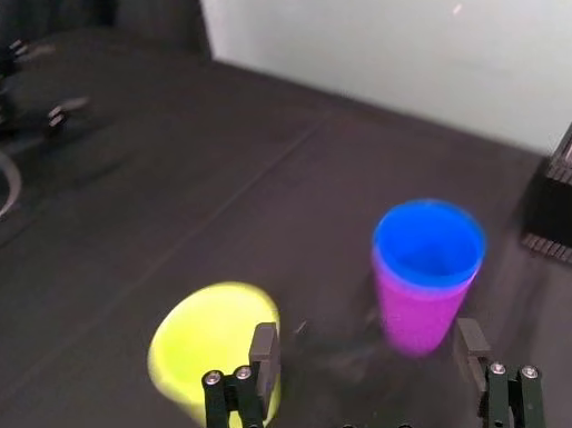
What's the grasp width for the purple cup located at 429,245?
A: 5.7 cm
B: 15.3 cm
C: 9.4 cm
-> A
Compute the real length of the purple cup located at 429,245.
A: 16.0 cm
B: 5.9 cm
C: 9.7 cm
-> C
